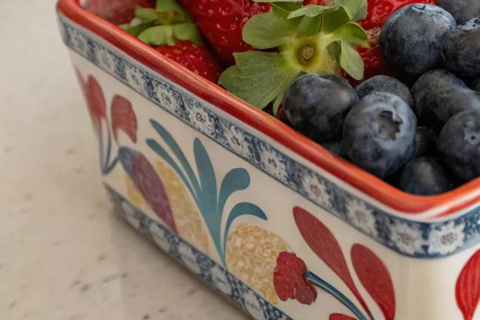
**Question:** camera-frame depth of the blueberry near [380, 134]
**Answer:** I'd say 14.3 inches.

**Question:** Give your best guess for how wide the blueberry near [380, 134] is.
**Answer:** Something like 0.6 inches.

